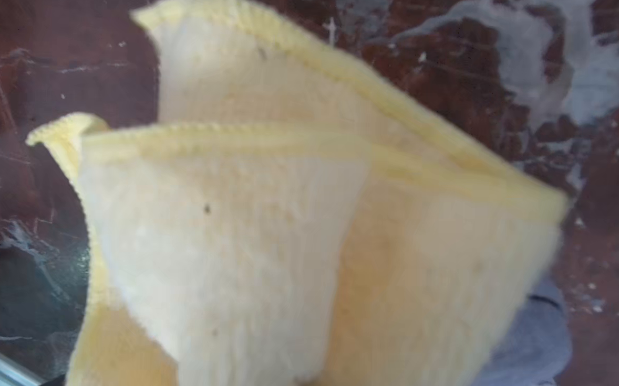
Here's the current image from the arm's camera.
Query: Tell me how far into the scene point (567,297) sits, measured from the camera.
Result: Maybe 129 millimetres.
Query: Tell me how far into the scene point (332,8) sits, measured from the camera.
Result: Maybe 112 millimetres.
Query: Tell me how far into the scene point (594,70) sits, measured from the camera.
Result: Maybe 107 millimetres.
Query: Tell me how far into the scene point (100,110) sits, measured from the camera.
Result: Maybe 139 millimetres.
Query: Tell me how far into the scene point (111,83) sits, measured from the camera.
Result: Maybe 134 millimetres.
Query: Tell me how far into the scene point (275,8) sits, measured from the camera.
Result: Maybe 115 millimetres.
